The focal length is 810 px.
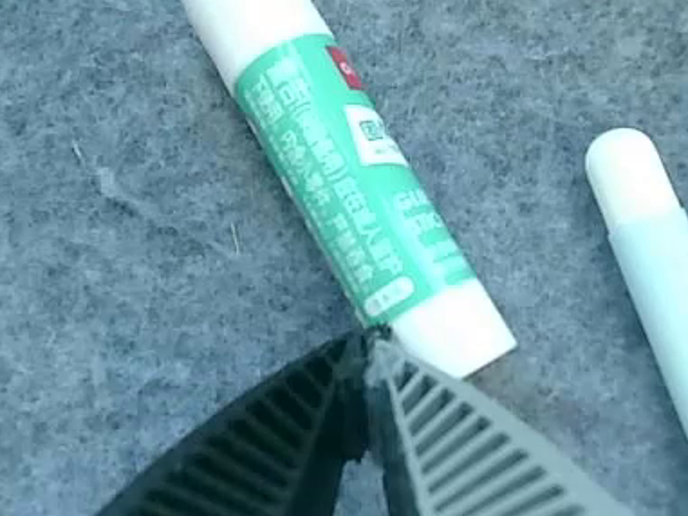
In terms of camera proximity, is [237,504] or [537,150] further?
[537,150]

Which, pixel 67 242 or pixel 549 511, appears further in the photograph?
pixel 67 242

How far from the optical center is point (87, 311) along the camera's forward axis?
0.526 ft

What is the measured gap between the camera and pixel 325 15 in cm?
15.2

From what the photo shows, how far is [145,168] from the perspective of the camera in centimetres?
15.9

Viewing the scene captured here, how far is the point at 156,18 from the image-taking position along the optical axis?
161mm

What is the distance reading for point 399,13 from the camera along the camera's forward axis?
5.79 inches

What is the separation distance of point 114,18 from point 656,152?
0.348 feet

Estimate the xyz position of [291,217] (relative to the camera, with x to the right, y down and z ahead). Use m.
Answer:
(-0.010, -0.007, 0.150)

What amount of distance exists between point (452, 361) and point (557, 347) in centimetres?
2.1

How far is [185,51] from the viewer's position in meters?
0.158

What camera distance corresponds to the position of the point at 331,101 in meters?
0.135

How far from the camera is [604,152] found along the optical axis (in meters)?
0.131

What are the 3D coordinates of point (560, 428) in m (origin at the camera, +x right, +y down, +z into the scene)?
(0.036, 0.028, 0.135)

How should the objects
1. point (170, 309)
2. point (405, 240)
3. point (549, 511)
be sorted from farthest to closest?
point (170, 309)
point (405, 240)
point (549, 511)

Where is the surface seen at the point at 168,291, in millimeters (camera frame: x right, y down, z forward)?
(-33, 6, 156)

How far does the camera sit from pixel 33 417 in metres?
0.162

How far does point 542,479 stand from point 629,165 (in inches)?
2.33

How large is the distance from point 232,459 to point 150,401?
59mm

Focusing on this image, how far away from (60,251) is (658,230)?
0.364 ft

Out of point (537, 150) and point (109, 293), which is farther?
point (109, 293)

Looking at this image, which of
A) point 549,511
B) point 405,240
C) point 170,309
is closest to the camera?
point 549,511

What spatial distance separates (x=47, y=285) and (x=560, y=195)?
0.326ft
